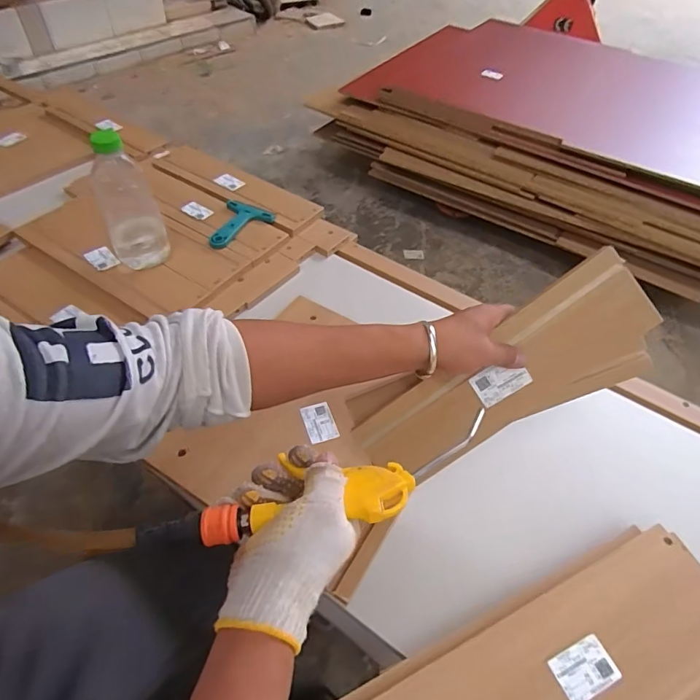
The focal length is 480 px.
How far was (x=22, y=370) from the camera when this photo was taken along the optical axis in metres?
0.302

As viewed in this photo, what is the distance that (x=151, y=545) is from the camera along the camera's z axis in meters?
0.609

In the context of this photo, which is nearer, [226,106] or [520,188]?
[520,188]

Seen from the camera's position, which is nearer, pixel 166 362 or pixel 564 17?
pixel 166 362

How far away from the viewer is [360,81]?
4.830 feet

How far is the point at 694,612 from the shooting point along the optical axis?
493 mm

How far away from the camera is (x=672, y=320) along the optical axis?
1.301 meters

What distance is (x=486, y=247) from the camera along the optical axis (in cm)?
145.8

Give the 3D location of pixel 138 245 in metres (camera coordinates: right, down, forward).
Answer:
(-0.345, -0.171, 0.775)

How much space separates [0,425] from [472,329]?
404mm

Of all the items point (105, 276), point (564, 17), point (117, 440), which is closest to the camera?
point (117, 440)

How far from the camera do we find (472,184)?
1304 millimetres

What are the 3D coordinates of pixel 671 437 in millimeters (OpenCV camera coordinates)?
(475, 130, 701)

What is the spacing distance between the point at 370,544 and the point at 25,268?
73.5 cm

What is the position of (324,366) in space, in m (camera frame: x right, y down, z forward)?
(-0.025, 0.016, 0.466)

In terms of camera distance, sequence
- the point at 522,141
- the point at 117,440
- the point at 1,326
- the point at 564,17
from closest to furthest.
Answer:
the point at 1,326, the point at 117,440, the point at 522,141, the point at 564,17

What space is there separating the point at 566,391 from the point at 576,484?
0.209m

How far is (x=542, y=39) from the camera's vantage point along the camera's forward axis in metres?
1.656

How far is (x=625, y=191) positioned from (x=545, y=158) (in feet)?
0.682

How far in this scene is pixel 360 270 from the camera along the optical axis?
90.4cm

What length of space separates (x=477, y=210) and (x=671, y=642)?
115.5cm

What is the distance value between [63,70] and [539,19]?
194.5 cm
